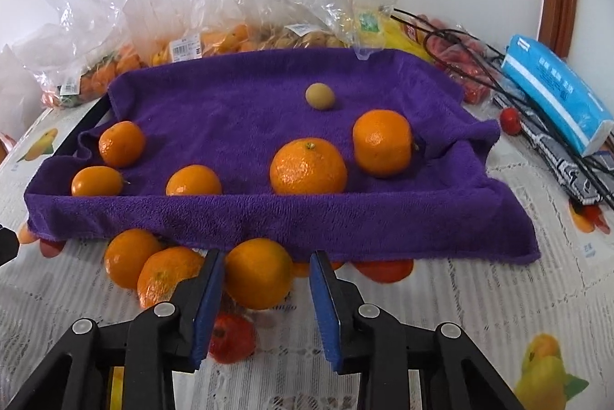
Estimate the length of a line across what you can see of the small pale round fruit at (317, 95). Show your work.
True size ≈ 2.6 cm
Endpoints: (306, 89), (333, 103)
Size in pixels = √((333 − 306)² + (103 − 89)²) = 30 px
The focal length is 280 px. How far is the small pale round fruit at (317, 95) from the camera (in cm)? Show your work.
Depth = focal length × true size / size in pixels = 280 × 2.6 / 30 = 24.3 cm
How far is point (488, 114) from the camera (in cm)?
21.6
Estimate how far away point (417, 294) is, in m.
0.123
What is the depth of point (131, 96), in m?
0.279
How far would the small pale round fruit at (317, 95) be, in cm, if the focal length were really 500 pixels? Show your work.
Depth = focal length × true size / size in pixels = 500 × 2.6 / 30 = 43.3 cm
